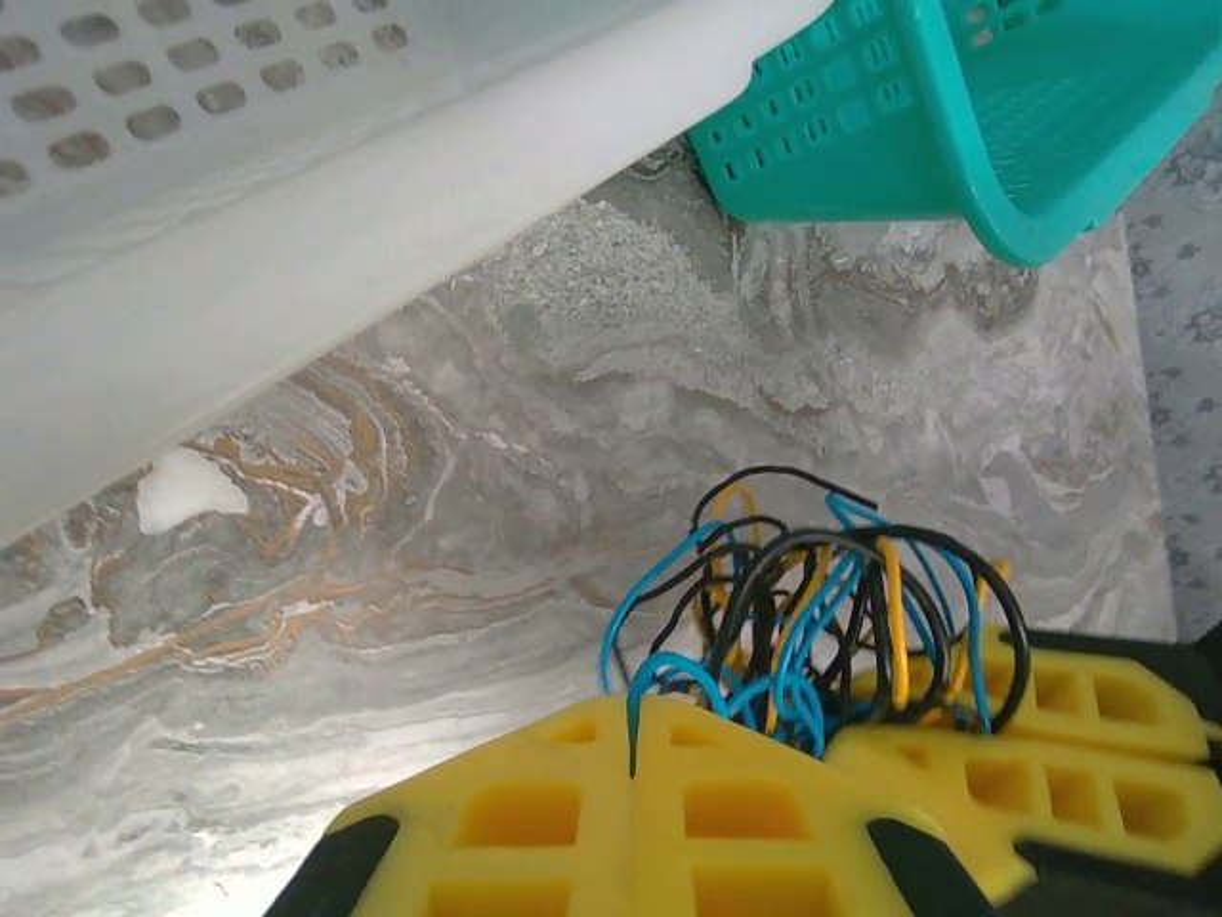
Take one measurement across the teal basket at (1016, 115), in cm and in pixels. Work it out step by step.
Physical size ≈ 16.9 cm
Edges: (692, 132), (1182, 132)
Apparent size = 1182 - 692 = 490 px
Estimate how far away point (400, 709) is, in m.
0.190
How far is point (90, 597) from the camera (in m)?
0.152
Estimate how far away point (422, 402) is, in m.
0.197
